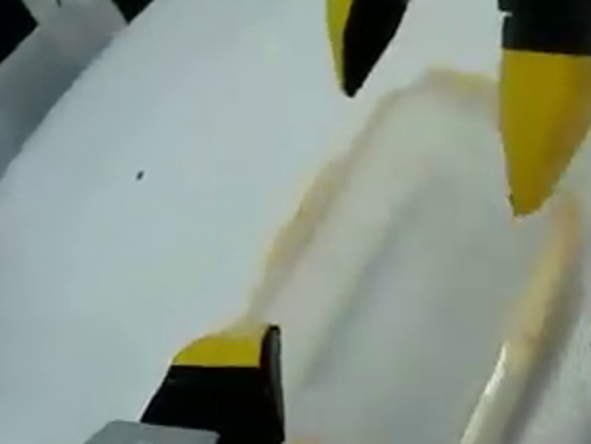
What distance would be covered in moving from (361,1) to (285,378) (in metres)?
0.194

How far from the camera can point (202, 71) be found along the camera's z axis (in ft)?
1.700

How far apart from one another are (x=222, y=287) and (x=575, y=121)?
0.831ft

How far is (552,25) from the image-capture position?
0.075 meters

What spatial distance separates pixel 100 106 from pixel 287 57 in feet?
1.292

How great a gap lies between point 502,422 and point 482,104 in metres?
0.199

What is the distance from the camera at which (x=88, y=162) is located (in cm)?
55.5

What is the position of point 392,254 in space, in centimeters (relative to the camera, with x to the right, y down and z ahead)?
(5.3, 1.8, 24.3)

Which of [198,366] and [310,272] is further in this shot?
[310,272]

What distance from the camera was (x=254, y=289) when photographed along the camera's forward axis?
284mm

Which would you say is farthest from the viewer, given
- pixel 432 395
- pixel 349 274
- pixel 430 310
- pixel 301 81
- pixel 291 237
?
pixel 301 81

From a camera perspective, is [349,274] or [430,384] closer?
[430,384]

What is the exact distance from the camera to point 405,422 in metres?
0.192

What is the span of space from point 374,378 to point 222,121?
0.290 m

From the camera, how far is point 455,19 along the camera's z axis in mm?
328

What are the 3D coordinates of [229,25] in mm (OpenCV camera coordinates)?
(-105, -262, 572)

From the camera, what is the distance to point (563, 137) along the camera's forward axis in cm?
8.6

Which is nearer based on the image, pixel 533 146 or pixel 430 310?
pixel 533 146

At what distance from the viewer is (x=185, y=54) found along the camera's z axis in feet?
1.929

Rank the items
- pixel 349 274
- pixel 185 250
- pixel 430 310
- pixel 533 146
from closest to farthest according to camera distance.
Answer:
pixel 533 146
pixel 430 310
pixel 349 274
pixel 185 250

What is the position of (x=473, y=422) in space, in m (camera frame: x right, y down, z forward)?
(0.071, 0.094, 0.174)

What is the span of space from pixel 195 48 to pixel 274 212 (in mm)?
374

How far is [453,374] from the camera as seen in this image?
19.1 cm
